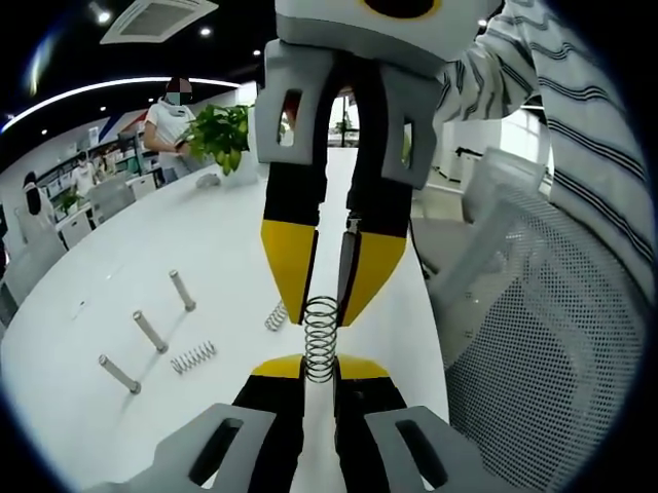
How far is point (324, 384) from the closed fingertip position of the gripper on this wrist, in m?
0.073

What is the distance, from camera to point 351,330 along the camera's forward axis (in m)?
0.215

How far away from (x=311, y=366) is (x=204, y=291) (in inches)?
8.78

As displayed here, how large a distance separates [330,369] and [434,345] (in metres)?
0.139

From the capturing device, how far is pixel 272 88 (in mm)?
67

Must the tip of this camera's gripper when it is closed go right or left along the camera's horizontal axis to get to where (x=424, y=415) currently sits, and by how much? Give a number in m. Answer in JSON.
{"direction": "right", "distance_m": 0.027}

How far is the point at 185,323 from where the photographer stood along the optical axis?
0.217 metres

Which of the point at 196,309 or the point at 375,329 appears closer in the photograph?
the point at 375,329

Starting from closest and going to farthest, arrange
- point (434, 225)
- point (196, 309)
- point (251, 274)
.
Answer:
point (196, 309), point (251, 274), point (434, 225)

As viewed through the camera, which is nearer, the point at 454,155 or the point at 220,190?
the point at 220,190

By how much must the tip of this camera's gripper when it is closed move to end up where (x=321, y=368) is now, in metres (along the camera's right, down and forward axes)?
(-0.005, 0.004, -0.005)

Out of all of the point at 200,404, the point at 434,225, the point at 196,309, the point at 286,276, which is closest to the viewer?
the point at 286,276

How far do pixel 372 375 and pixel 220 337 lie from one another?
0.186 metres

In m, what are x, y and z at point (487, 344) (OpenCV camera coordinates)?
(0.167, 0.091, 0.162)

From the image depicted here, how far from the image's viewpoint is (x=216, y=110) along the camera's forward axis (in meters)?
0.578

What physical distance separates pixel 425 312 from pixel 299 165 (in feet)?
0.726

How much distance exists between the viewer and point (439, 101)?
0.074m

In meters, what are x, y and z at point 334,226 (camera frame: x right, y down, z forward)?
(0.020, -0.057, 0.416)

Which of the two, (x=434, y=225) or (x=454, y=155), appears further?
(x=454, y=155)

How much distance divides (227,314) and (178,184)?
3.671ft

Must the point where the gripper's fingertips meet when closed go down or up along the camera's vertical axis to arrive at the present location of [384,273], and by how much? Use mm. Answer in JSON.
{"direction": "up", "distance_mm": 51}

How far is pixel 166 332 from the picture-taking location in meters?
0.202

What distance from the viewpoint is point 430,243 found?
906 mm

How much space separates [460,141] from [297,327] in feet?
15.153

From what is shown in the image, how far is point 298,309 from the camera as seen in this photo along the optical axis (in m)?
0.091

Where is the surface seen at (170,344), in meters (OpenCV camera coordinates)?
(-0.177, 0.102, 0.189)

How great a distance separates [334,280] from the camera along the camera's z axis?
0.282m
